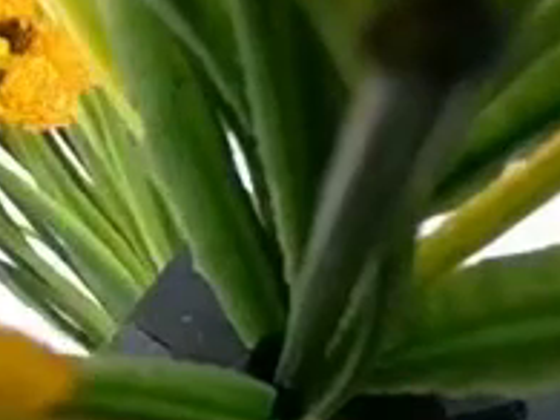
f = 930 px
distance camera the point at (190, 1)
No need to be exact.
About 4 in from the camera.

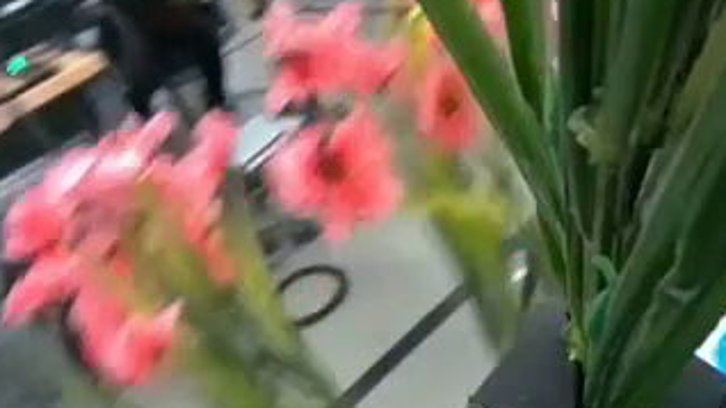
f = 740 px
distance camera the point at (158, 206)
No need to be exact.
About 11 in from the camera.

